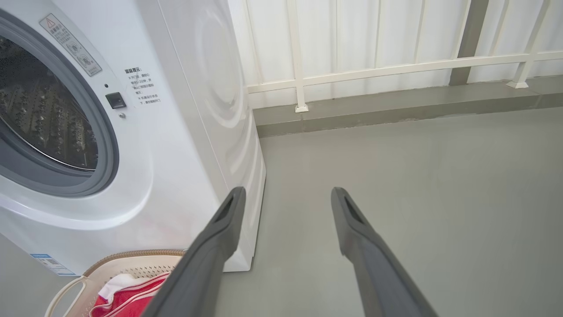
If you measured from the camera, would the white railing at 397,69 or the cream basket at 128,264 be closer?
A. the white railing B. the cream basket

B. the cream basket

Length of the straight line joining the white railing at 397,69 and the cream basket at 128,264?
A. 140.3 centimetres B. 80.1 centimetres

A. 140.3 centimetres

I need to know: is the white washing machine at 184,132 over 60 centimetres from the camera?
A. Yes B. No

B. No

